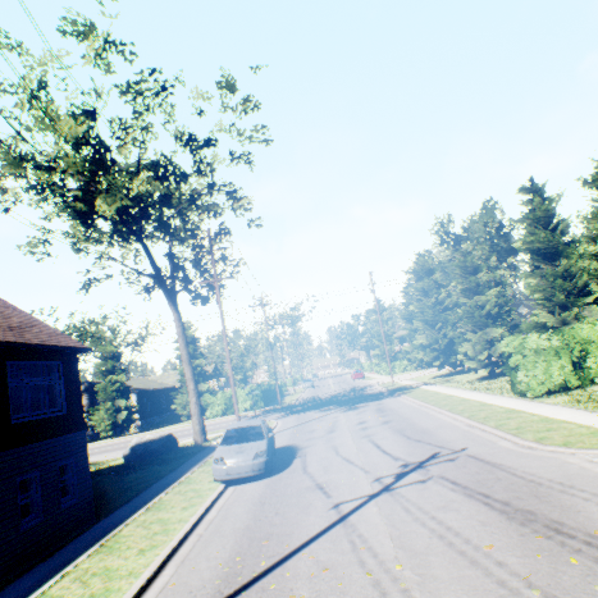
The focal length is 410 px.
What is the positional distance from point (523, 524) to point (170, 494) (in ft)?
35.5

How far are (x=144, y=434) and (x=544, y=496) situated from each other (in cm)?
3948

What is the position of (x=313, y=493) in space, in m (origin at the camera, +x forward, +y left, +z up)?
(10.63, -0.41, -5.12)

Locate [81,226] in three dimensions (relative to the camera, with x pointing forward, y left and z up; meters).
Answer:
(26.37, 13.15, 4.37)

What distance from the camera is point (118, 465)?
77.5 feet

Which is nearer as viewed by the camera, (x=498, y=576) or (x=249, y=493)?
(x=498, y=576)

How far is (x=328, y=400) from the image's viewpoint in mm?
38077

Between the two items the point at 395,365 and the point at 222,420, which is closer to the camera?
the point at 222,420

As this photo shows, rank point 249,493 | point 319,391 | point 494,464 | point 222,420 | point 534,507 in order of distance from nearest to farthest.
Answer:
point 534,507
point 494,464
point 249,493
point 222,420
point 319,391

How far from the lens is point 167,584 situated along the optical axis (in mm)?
7332

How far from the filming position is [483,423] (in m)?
14.1

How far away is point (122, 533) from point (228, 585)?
509cm

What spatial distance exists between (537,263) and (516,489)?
20974 mm

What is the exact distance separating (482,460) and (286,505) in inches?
204

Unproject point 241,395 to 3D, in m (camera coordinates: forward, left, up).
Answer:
(43.25, 5.82, -10.16)

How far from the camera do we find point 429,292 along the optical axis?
3776cm

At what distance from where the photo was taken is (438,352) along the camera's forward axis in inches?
1461

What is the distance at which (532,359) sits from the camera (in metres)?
16.9

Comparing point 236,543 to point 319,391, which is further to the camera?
point 319,391

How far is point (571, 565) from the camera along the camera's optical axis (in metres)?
5.03

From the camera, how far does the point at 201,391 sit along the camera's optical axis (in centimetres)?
4464

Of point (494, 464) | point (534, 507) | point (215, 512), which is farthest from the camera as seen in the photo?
point (215, 512)

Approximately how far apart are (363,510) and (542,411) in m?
9.09
